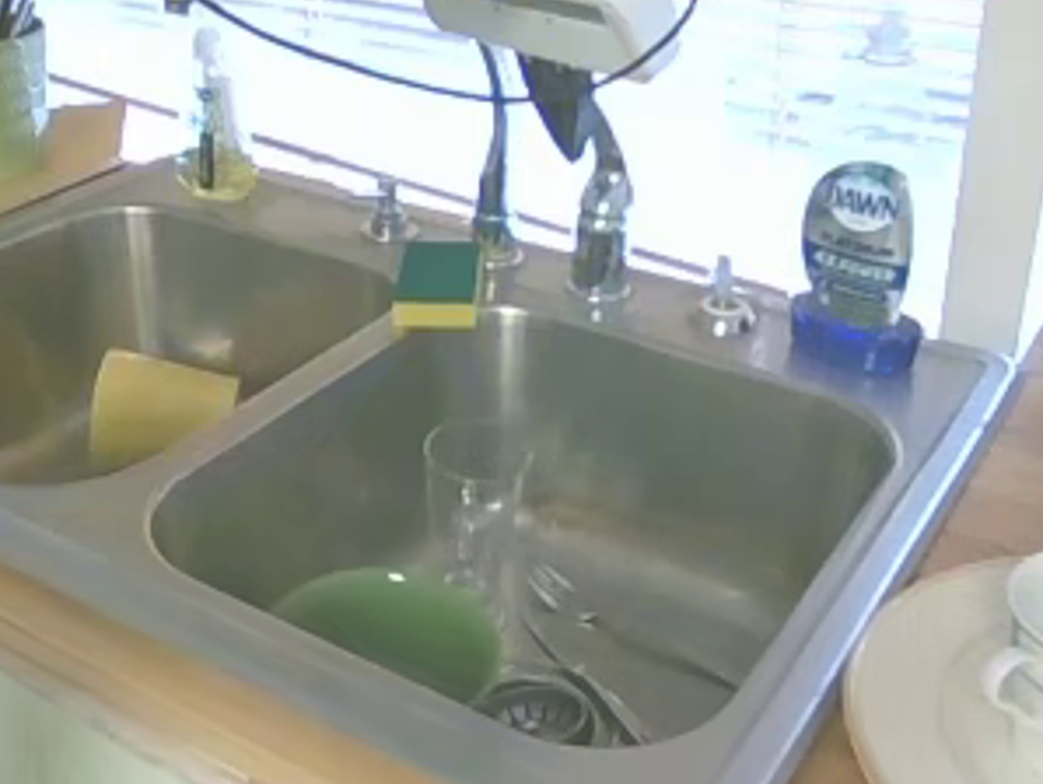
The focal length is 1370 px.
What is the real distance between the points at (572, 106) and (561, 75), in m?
0.026
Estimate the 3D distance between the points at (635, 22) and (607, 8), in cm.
1.9
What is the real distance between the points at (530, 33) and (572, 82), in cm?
4.4
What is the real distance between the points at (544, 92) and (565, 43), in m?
0.069
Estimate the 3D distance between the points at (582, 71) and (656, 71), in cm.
8.5
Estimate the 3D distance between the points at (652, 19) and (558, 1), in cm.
6.7
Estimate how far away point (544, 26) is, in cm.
88.8
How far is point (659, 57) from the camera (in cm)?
84.4
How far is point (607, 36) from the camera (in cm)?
85.0
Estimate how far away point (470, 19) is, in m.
0.941
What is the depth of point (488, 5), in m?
0.916
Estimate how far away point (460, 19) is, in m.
0.950
